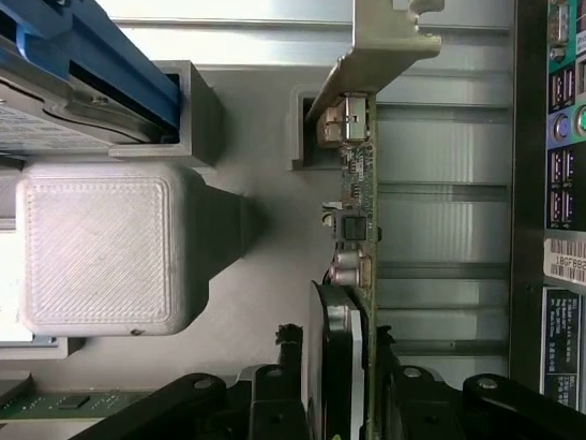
(1) Does the gap between the lens and the grey metal bracket at (386, 41) exceed 6.2 cm?
Solution: Yes
(2) Does the gap between the lens and the gpu at (355, 193) exceed 10 cm?
Solution: Yes
(3) Does the gap between the lens and the surface at (495, 355) exceed 40 cm?
Solution: No
